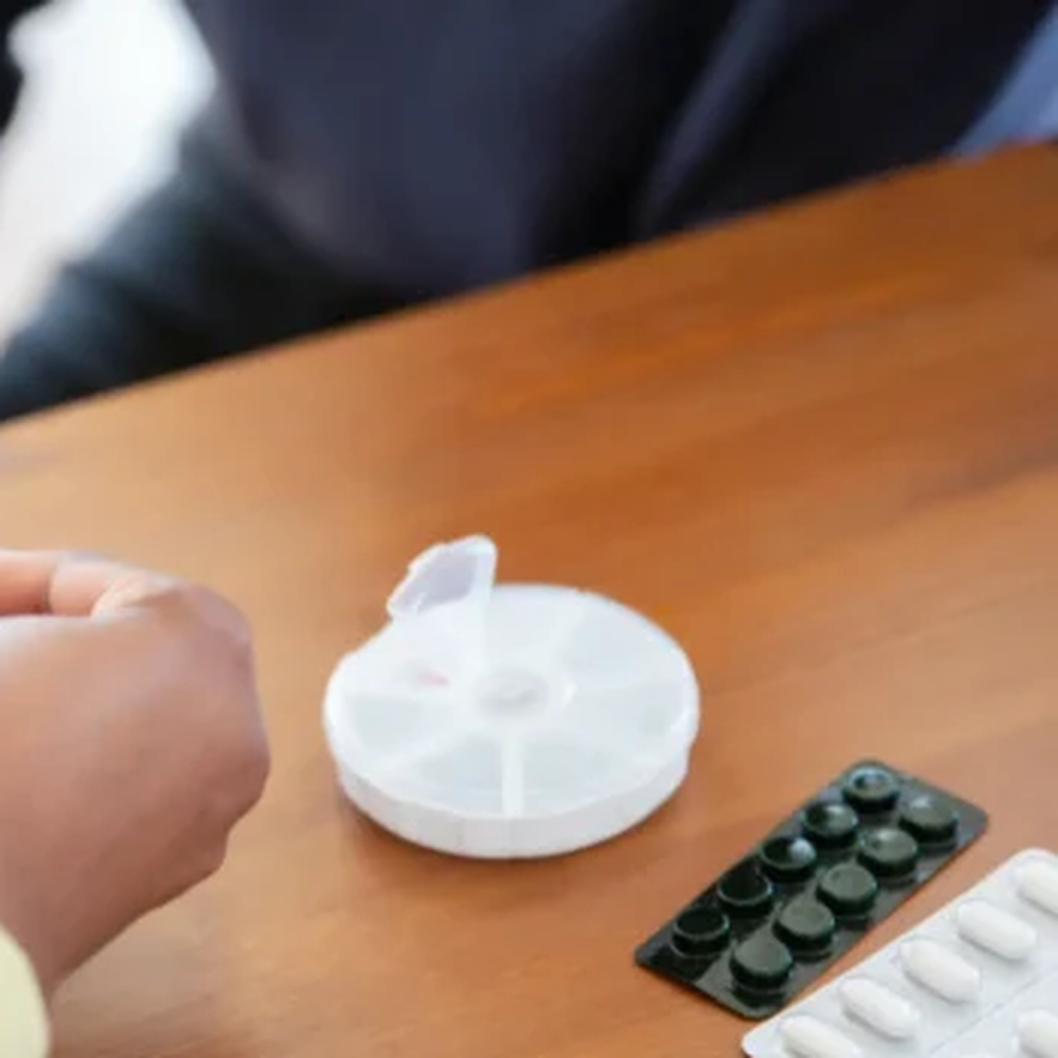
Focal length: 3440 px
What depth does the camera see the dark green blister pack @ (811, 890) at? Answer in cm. roughly 78.1 centimeters
